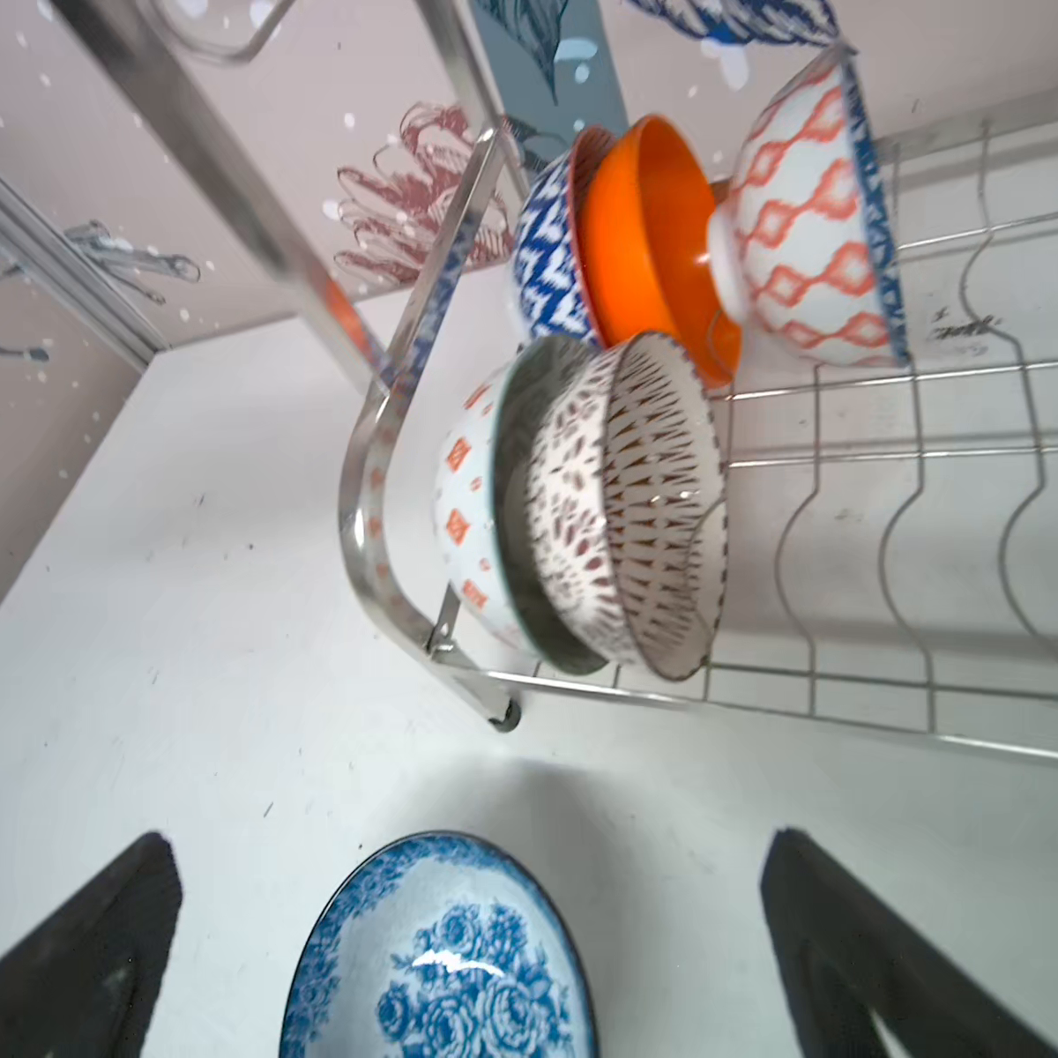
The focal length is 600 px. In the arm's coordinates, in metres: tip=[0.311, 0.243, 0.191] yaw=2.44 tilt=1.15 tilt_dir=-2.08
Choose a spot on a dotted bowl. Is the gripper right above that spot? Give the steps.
Dotted bowl: at (654, 512)
Going straight down, the gripper lands at: (656, 938)
Gap right in the picture ≈ 0.036 m
Gap up in the picture ≈ 0.140 m
Picture right, in the arm's axes = (cos(yaw), sin(yaw)) = (cos(2.44), sin(2.44)) = (-0.764, 0.645)
Picture up, in the arm's axes = (-sin(yaw), cos(yaw)) = (-0.645, -0.764)
Move = gap right × picture right + gap up × picture up = 0.036 × (-0.764, 0.645) + 0.140 × (-0.645, -0.764) = (-0.118, -0.084) m
New position = tip + move = (0.311, 0.243) + (-0.118, -0.084) = (0.193, 0.159) m
Length of the move = √((-0.118)² + (-0.084)²) = 0.145 m
Lined up (within 0.02 m)? 0.145 ≥ 0.02, so no
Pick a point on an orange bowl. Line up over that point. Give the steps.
Orange bowl: at (644, 230)
Going straight down, the gripper lands at: (656, 938)
Gap right in the picture ≈ 0.057 m (as if seen from straight overhead; perspective puts the point's pixel left of the landing spot)
Gap up in the picture ≈ 0.197 m
Picture right, in the arm's axes = (cos(yaw), sin(yaw)) = (cos(2.44), sin(2.44)) = (-0.764, 0.645)
Picture up, in the arm's axes = (-sin(yaw), cos(yaw)) = (-0.645, -0.764)
Move = gap right × picture right + gap up × picture up = 0.057 × (-0.764, 0.645) + 0.197 × (-0.645, -0.764) = (-0.171, -0.114) m
New position = tip + move = (0.311, 0.243) + (-0.171, -0.114) = (0.140, 0.129) m
Length of the move = √((-0.171)² + (-0.114)²) = 0.206 m
Already lined up (within 0.02 m)? 0.206 ≥ 0.02, so no
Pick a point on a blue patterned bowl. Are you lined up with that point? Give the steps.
Blue patterned bowl: at (542, 266)
Going straight down, the gripper lands at: (656, 938)
Gap right in the picture ≈ 0.017 m (as if seen from straight overhead; perspective puts the point's pixel left of the landing spot)
Gap up in the picture ≈ 0.209 m
Picture right, in the arm's axes = (cos(yaw), sin(yaw)) = (cos(2.44), sin(2.44)) = (-0.764, 0.645)
Picture up, in the arm's axes = (-sin(yaw), cos(yaw)) = (-0.645, -0.764)
Move = gap right × picture right + gap up × picture up = 0.017 × (-0.764, 0.645) + 0.209 × (-0.645, -0.764) = (-0.148, -0.149) m
New position = tip + move = (0.311, 0.243) + (-0.148, -0.149) = (0.163, 0.094) m
Length of the move = √((-0.148)² + (-0.149)²) = 0.210 m
Lined up (within 0.02 m)? 0.210 ≥ 0.02, so no
